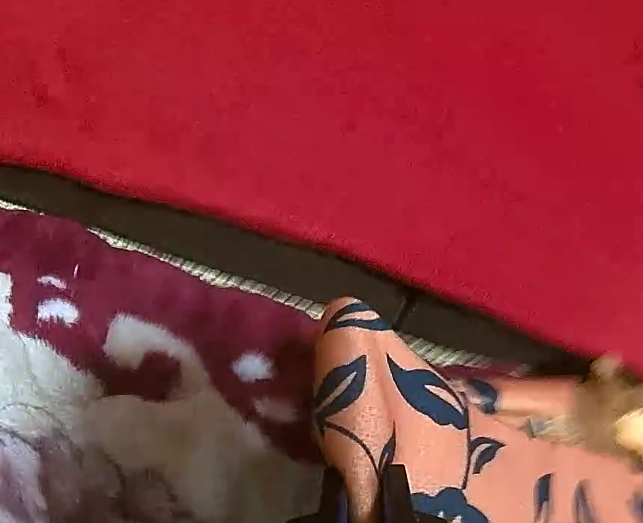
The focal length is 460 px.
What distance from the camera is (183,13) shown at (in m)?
0.225

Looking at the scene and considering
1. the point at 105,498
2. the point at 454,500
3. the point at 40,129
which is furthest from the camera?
the point at 40,129

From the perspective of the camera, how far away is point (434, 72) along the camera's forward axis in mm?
238

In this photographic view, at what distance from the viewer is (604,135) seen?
24.6cm

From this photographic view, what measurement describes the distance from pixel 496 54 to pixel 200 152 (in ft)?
0.573

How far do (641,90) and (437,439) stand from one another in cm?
27.0

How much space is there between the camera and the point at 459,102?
0.240 meters

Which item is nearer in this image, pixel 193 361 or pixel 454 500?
pixel 454 500

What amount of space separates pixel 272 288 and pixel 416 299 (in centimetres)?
8.3

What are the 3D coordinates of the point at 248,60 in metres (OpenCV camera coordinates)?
(-0.040, -0.110, 0.231)

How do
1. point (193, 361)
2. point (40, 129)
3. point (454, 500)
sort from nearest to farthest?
point (454, 500) → point (193, 361) → point (40, 129)

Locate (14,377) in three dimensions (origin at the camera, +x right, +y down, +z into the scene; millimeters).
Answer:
(-117, 37, 142)

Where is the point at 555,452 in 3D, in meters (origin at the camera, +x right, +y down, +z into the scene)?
(0.112, 0.087, 0.185)

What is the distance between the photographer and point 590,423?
0.210 m

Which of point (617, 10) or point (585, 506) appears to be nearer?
point (585, 506)

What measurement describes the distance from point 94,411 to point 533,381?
0.214m

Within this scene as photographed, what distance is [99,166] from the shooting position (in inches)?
9.03

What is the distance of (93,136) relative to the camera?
0.227 metres

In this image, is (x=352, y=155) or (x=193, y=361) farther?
(x=352, y=155)

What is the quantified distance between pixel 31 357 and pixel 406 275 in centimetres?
19.0

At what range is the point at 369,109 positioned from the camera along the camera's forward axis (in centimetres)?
23.8

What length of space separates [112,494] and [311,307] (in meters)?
0.149

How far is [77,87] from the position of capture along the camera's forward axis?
223mm
